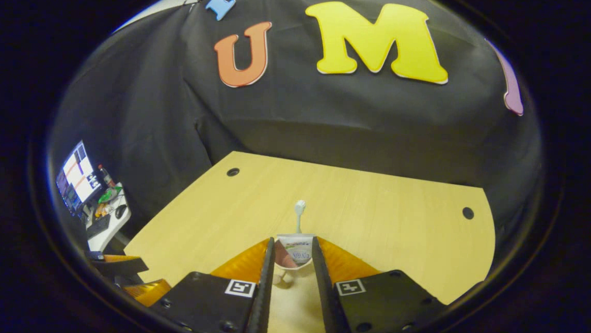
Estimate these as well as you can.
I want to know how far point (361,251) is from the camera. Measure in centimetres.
29.3 cm

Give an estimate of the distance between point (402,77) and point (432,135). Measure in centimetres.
19.7 cm

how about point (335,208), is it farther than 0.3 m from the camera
Yes

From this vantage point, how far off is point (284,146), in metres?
0.608 m

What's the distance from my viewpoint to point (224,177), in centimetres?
60.3 cm

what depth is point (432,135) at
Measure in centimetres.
33.7 cm

